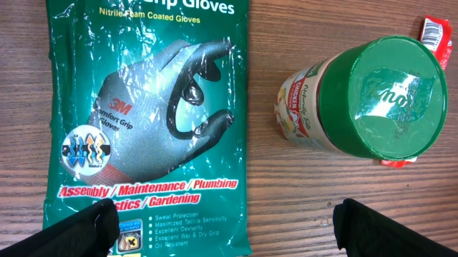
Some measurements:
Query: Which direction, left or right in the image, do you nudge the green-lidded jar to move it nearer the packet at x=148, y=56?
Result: left
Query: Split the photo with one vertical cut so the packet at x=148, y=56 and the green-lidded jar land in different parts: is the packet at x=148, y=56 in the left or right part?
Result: left
